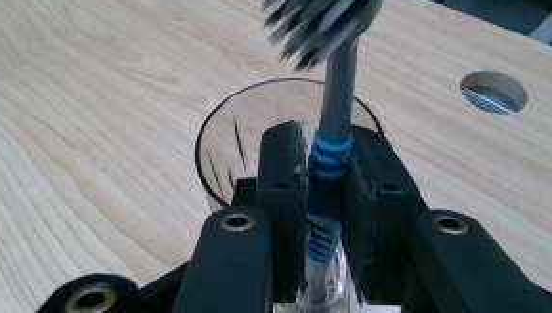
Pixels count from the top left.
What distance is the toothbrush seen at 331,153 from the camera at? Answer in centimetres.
9.1cm
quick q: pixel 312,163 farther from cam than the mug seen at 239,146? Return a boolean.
false
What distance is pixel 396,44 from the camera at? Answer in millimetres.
363mm
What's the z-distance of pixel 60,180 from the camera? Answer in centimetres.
29.2cm
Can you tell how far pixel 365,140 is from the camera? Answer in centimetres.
9.7cm
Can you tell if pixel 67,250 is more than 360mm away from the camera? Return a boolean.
false
